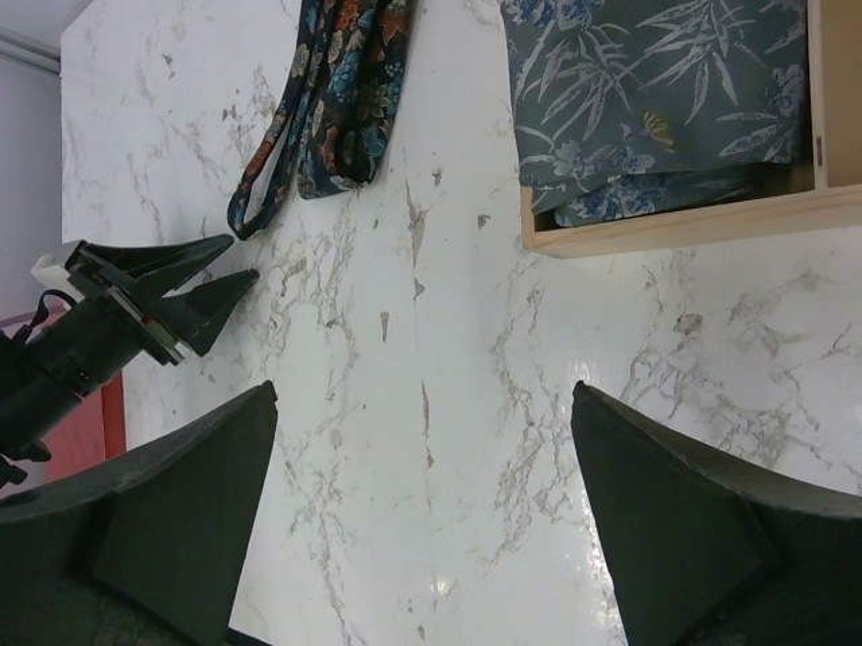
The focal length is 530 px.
1. how far from the long black floral-print fabric necktie @ (333, 117) are the gripper tips right now
Measure in millimeters. Return JSON.
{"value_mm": 253}
